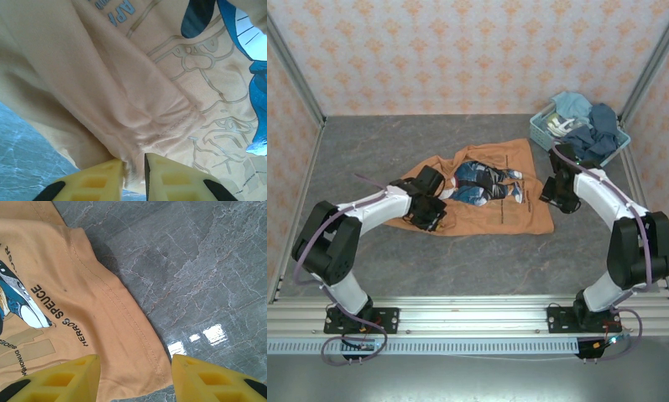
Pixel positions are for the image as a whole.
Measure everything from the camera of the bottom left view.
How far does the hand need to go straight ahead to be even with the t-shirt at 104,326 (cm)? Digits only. 7.2
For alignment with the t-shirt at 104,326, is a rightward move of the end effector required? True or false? False.
